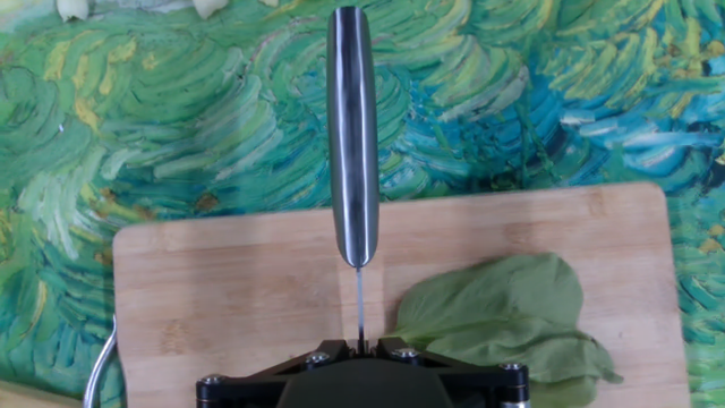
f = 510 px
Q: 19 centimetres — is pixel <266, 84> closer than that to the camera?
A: No
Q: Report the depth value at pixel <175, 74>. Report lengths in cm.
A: Around 32.5 centimetres.
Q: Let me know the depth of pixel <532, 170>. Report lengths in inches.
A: 12.5 inches.
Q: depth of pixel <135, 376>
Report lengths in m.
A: I'd say 0.289 metres.
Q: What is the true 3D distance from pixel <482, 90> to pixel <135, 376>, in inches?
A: My estimate is 10.5 inches.
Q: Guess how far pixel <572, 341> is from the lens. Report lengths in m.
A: Its depth is about 0.276 metres.
